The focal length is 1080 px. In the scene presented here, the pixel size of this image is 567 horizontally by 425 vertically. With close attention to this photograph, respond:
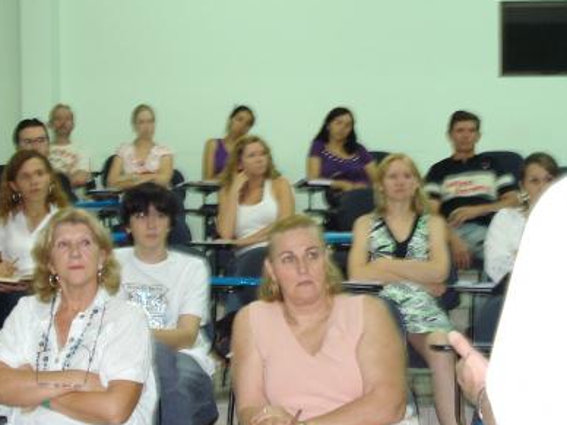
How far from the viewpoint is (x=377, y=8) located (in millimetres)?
9135

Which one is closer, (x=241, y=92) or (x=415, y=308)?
(x=415, y=308)

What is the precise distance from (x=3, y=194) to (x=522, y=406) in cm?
393

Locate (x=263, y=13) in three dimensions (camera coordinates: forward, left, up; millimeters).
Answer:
(9178, 167, 1687)

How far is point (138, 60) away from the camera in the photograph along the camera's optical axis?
9234 millimetres

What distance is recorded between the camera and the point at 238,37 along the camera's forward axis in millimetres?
9205

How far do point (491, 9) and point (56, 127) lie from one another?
3.74 m

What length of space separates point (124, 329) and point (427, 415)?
2.08 meters

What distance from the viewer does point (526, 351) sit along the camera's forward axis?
1360 mm

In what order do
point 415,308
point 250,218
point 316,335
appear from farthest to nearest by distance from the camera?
point 250,218
point 415,308
point 316,335

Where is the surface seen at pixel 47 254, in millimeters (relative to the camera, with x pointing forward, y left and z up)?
(3244, 715, -129)

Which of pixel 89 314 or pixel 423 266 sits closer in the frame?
pixel 89 314

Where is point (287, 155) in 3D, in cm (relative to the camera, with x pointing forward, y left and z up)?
(929, -3, 49)

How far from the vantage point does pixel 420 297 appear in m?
4.42

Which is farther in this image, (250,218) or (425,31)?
(425,31)

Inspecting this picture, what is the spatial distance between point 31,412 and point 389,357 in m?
1.01

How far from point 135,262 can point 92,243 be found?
0.93 metres

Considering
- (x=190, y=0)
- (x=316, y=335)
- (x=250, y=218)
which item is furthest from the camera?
(x=190, y=0)

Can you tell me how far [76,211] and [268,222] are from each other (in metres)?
2.79

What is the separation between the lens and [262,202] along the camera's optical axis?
610 centimetres

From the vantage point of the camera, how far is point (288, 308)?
3.21 metres

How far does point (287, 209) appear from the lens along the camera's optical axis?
6127 mm

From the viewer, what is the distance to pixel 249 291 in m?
4.67
